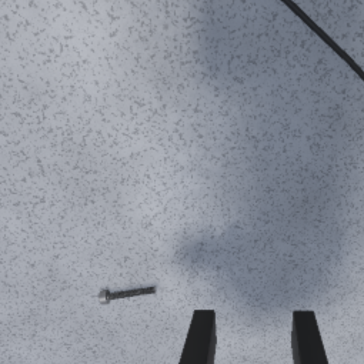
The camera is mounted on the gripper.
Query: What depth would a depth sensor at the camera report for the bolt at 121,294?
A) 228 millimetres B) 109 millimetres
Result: A
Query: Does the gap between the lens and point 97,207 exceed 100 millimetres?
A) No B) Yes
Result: B
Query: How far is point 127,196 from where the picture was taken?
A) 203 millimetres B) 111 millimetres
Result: A
